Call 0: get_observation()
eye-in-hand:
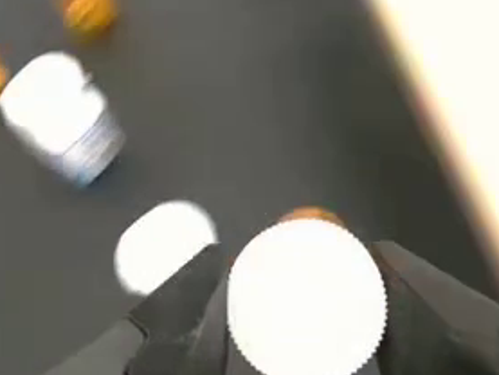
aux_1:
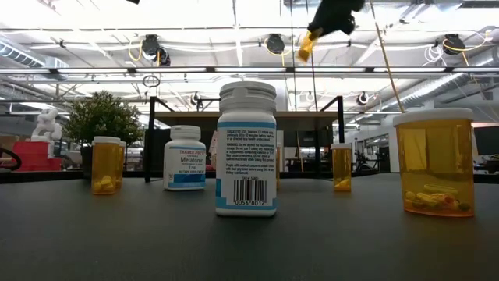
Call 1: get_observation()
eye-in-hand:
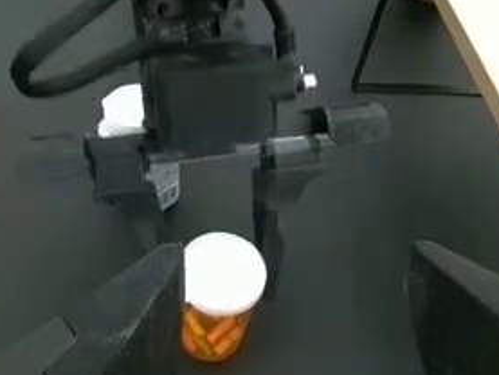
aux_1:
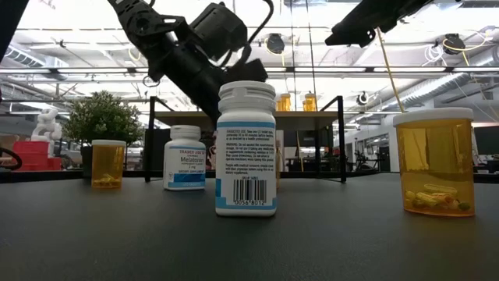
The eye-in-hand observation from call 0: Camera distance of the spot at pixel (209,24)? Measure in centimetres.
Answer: about 45.5 cm
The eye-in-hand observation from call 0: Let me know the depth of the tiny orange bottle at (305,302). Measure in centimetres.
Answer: about 9.2 cm
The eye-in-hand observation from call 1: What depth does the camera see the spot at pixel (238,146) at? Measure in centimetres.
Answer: about 25.7 cm
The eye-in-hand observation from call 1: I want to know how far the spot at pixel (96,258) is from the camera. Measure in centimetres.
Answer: about 37.5 cm
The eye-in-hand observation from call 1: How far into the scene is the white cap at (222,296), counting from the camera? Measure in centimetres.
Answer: about 29.1 cm
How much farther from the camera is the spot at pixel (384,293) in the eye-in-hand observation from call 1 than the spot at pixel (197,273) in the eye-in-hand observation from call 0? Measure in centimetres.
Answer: 29.5 cm
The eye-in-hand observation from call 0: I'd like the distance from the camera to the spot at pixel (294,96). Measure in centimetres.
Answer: about 42.8 cm
